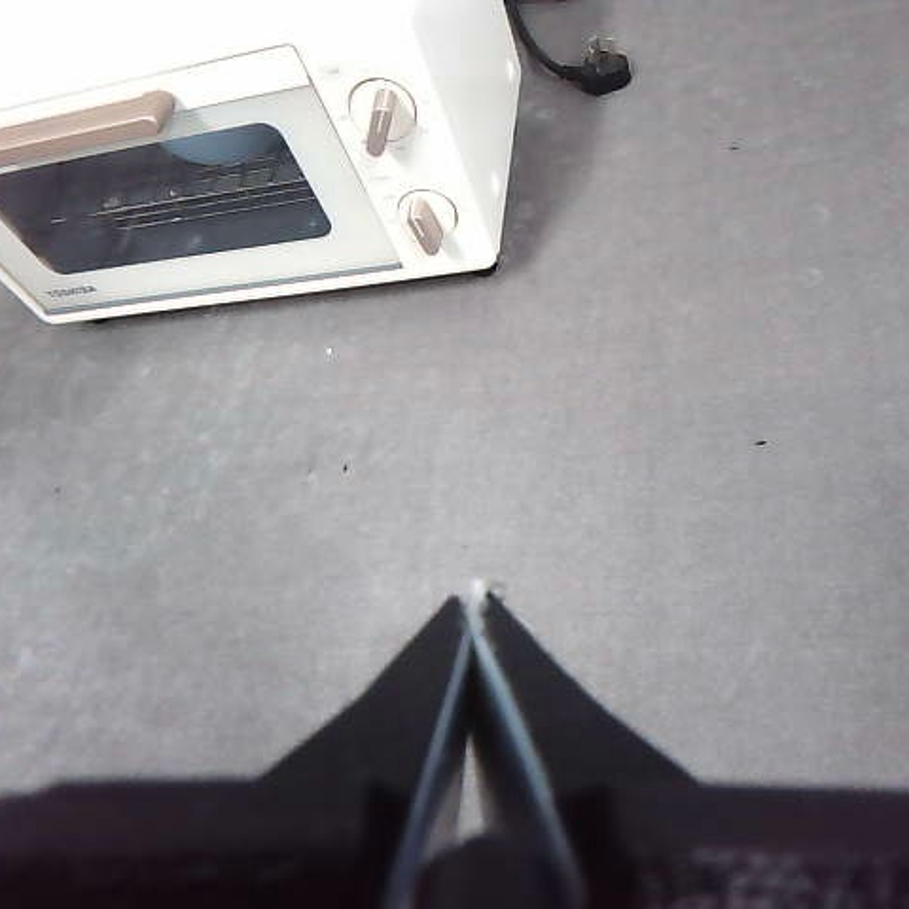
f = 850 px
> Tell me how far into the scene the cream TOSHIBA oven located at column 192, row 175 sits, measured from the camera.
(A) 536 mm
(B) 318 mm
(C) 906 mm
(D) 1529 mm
A
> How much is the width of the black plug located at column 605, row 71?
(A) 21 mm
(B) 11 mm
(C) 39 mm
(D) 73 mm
C
